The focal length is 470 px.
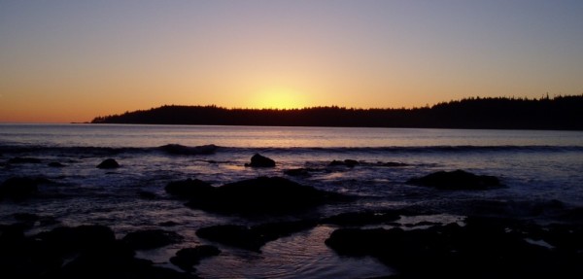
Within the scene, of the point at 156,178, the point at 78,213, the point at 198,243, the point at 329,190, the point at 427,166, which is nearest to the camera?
the point at 198,243

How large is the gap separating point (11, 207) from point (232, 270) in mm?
12002

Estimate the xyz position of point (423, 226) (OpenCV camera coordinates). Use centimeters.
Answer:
(416, 273, 1473)

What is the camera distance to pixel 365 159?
4944 centimetres

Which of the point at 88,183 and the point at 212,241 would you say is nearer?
the point at 212,241

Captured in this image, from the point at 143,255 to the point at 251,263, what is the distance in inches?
105

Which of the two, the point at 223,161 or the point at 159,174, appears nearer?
the point at 159,174

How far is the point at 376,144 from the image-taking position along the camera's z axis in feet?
262

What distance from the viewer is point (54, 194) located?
2097cm

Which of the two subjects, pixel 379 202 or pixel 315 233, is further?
pixel 379 202

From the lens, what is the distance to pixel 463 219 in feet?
52.9

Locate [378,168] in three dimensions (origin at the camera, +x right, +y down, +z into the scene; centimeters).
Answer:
(706, 237, 3788)

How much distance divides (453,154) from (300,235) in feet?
166

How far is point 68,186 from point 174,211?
9854 mm

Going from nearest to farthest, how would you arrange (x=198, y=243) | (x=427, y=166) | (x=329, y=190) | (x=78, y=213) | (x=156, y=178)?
(x=198, y=243), (x=78, y=213), (x=329, y=190), (x=156, y=178), (x=427, y=166)

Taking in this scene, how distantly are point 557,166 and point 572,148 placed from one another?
32.5 meters

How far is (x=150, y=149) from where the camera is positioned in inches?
2239

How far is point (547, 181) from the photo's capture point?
28266 mm

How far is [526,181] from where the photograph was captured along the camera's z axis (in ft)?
95.7

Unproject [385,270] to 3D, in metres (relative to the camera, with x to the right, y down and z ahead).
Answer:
(2.03, 2.84, 10.09)

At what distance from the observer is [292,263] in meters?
10.7

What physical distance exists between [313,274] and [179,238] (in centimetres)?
465

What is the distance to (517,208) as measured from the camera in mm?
18281
